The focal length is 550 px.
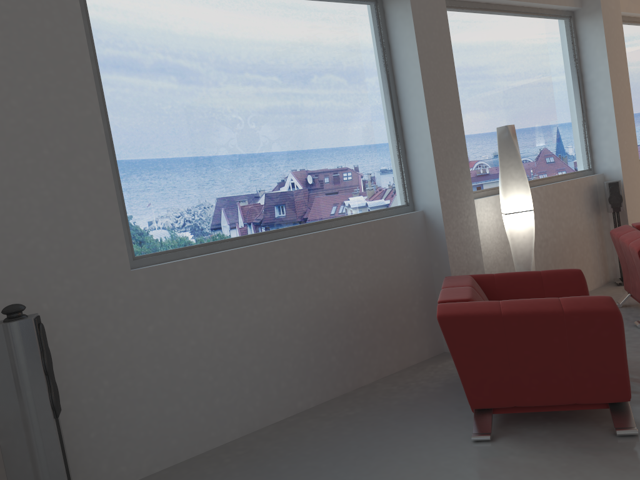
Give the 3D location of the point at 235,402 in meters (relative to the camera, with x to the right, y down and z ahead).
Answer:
(-0.54, 1.05, 3.57)

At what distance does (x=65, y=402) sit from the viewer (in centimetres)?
302

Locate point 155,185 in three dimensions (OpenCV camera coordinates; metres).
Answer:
(-1.03, -0.34, 3.46)

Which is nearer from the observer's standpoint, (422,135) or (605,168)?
(422,135)

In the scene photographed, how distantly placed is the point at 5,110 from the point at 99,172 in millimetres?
547

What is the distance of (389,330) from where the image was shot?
14.2 feet

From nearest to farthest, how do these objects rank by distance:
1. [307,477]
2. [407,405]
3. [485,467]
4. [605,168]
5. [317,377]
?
[485,467] → [307,477] → [407,405] → [317,377] → [605,168]

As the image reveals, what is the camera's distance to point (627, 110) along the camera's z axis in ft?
19.9

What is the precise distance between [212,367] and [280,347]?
505mm

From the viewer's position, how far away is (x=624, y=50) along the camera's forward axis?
6.06m

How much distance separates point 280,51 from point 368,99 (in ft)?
2.74

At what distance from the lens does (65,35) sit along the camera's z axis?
10.1 feet

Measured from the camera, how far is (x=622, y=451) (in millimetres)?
2659

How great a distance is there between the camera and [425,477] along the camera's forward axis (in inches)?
107

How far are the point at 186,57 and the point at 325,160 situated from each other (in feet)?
4.04

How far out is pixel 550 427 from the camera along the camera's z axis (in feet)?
9.92

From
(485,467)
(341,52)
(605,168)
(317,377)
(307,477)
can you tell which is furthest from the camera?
(605,168)

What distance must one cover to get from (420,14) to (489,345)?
2.69m

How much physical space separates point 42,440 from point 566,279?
10.6 feet

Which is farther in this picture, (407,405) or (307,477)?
(407,405)

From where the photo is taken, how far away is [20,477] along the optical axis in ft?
8.25

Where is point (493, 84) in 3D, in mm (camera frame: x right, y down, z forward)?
(1662, -1489, 5312)

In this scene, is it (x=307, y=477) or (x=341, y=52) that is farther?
(x=341, y=52)
